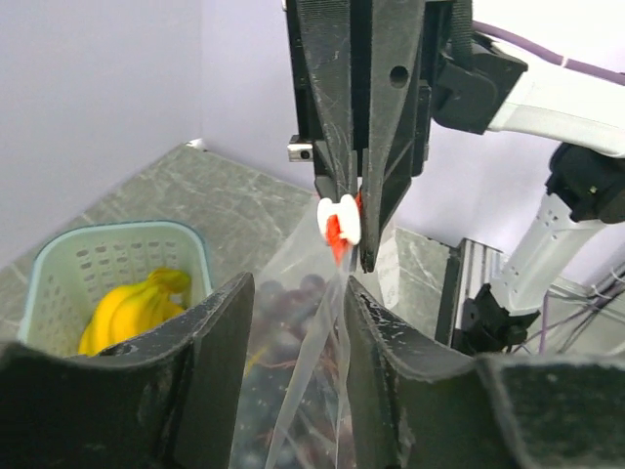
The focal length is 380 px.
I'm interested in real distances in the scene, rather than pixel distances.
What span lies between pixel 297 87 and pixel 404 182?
7.5 cm

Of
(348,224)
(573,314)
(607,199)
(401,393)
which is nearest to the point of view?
(401,393)

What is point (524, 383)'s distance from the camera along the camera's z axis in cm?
3.5

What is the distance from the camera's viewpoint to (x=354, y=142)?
165 mm

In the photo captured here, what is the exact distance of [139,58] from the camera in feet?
2.336

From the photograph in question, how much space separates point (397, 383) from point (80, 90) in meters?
0.739

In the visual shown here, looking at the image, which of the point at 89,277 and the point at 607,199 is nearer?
the point at 607,199

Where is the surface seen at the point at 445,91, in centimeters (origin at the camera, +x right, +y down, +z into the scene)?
(9.1, -9.9, 25.9)

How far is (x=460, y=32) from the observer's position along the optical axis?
247 millimetres

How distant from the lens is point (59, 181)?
66.4cm

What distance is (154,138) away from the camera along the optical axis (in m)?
0.856

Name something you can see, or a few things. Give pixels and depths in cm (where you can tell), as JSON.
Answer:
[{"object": "white slider", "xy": [339, 217], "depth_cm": 14.7}, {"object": "pale teal mesh basket", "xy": [117, 233]}, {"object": "bag film", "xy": [312, 333]}]

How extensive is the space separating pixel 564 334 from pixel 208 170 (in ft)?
3.004

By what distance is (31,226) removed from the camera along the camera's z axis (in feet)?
2.126

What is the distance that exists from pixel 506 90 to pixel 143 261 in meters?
0.489

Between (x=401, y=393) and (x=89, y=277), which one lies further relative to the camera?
(x=89, y=277)

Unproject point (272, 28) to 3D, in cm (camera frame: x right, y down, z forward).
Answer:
(-7.8, -42.0, 76.6)

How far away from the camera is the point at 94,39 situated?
60.9cm
